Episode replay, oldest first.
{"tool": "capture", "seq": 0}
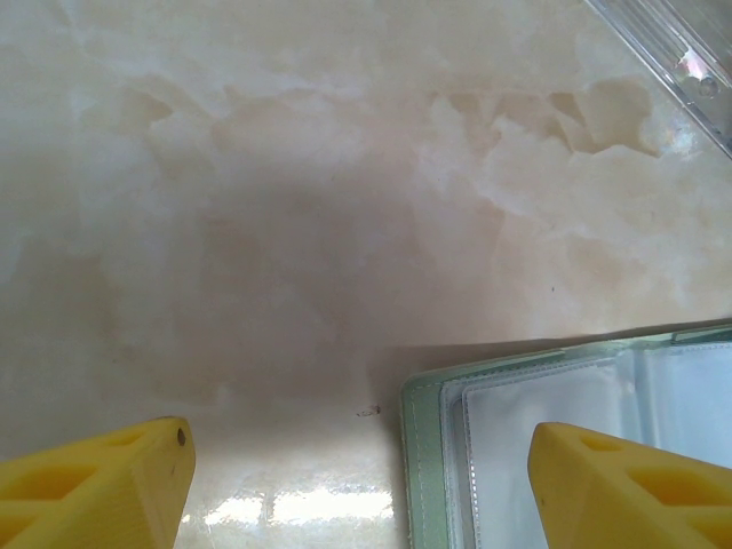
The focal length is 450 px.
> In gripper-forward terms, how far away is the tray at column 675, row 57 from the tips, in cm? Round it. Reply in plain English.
Roughly 11 cm ahead of the tips.
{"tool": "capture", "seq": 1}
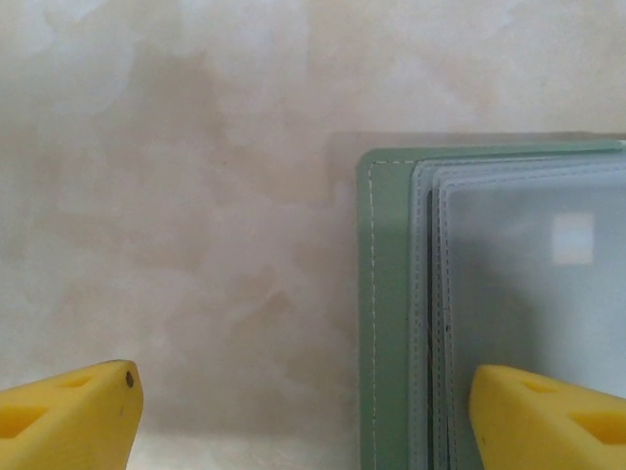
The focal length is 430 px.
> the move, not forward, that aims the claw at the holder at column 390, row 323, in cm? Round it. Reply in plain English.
That's 2 cm to the right and 1 cm up.
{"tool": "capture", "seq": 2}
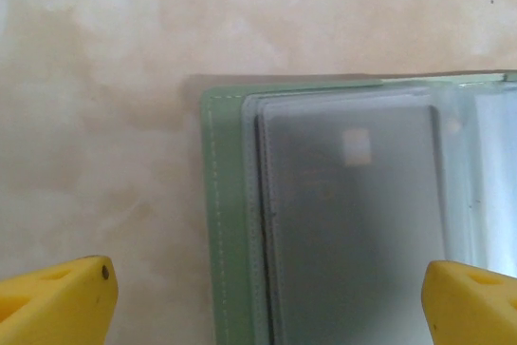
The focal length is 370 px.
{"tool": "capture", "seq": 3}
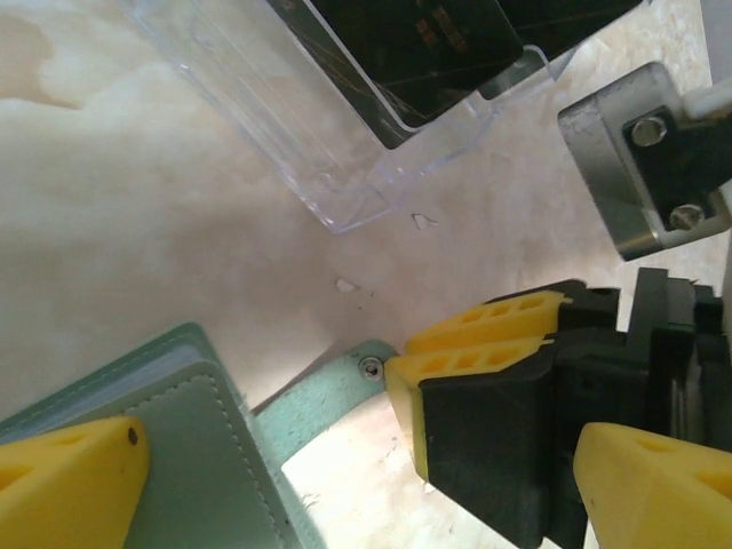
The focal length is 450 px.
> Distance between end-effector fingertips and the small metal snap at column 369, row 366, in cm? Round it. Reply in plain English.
9 cm.
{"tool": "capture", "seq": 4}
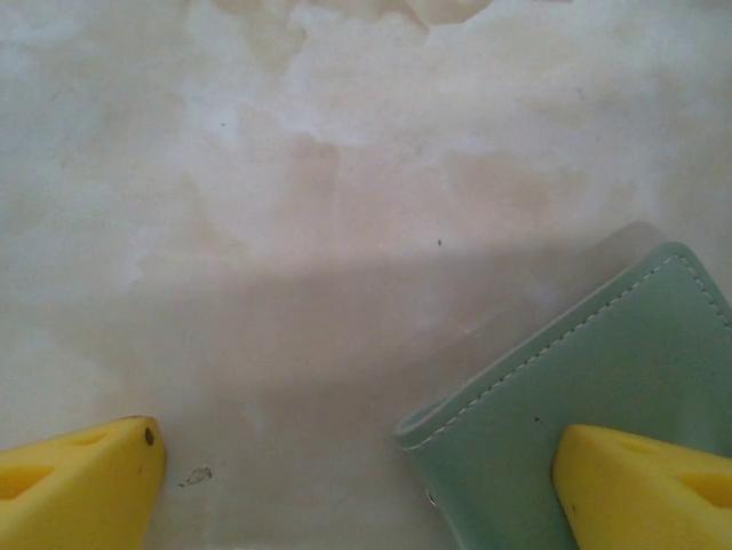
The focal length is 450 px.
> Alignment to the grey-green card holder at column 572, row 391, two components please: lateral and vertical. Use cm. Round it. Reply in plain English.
It needs 4 cm to the right and 1 cm up.
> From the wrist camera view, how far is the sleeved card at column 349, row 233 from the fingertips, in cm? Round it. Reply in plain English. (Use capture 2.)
About 4 cm.
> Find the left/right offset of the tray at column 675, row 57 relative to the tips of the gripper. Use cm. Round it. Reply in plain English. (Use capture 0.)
Looks like 11 cm to the right.
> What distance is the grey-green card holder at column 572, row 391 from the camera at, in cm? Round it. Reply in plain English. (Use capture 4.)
9 cm.
